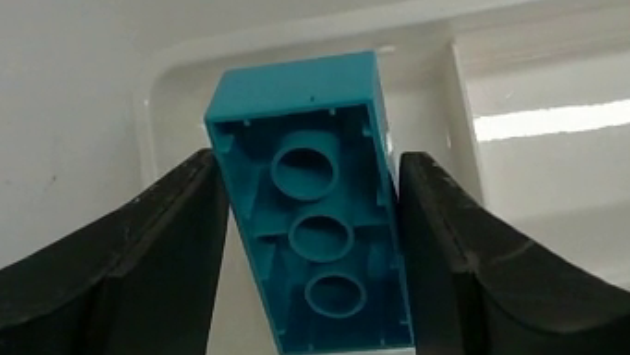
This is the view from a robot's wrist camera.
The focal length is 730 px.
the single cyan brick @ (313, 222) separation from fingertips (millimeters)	12
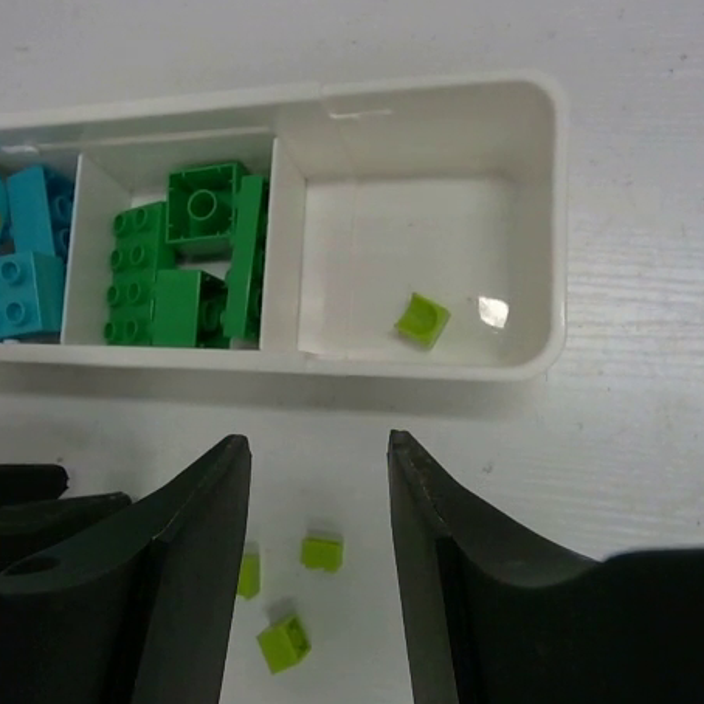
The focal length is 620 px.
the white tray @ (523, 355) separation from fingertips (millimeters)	81
